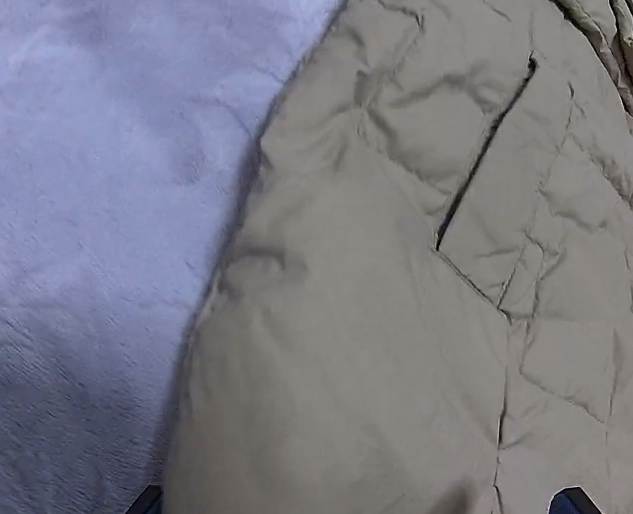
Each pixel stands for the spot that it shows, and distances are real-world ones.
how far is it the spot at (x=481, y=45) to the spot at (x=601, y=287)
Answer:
Around 0.128 m, point to point.
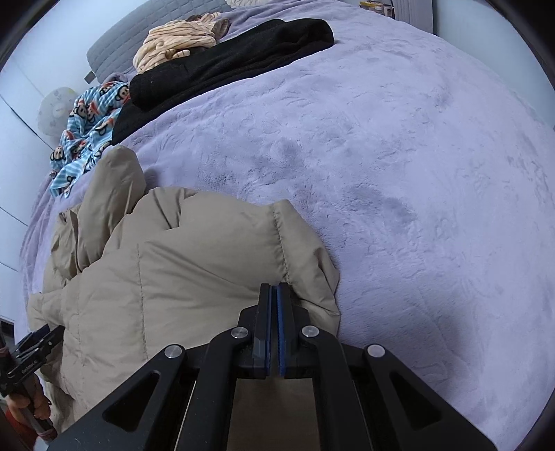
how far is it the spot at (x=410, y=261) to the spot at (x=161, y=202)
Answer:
Around 0.190 m, point to point.
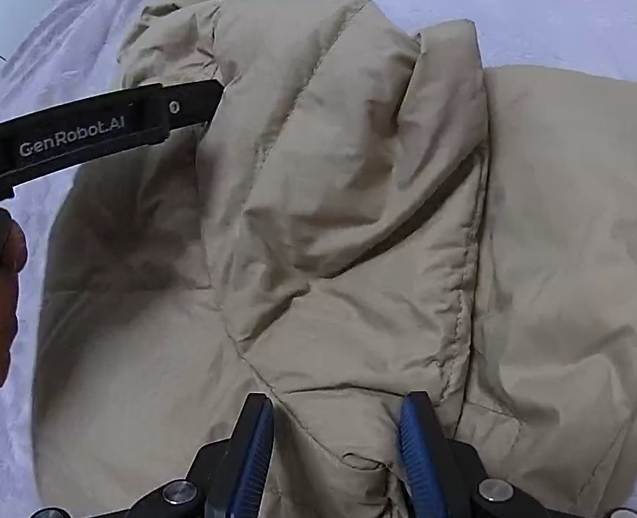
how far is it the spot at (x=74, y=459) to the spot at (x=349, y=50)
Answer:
Around 0.187 m, point to point.
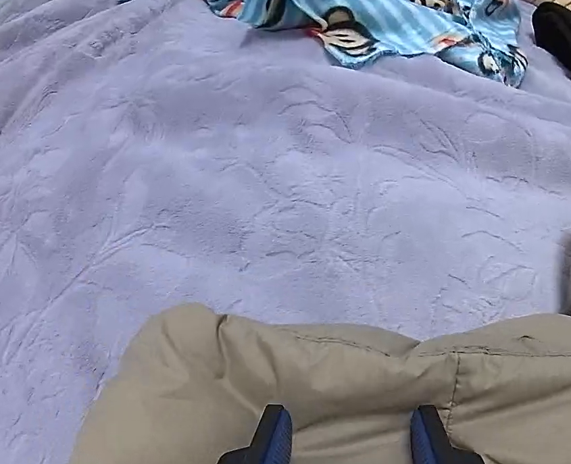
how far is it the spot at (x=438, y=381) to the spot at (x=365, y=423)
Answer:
Around 0.025 m, point to point.
